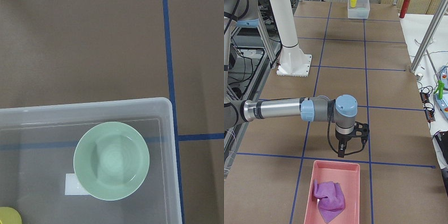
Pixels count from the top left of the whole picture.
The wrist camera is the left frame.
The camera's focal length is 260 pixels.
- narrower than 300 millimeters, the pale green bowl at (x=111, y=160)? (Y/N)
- Y.
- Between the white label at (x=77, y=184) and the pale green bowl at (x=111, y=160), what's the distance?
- About 6.9 centimeters.
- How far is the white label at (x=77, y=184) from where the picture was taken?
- About 44.8 centimeters.
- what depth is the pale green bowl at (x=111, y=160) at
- About 45.4 centimeters.
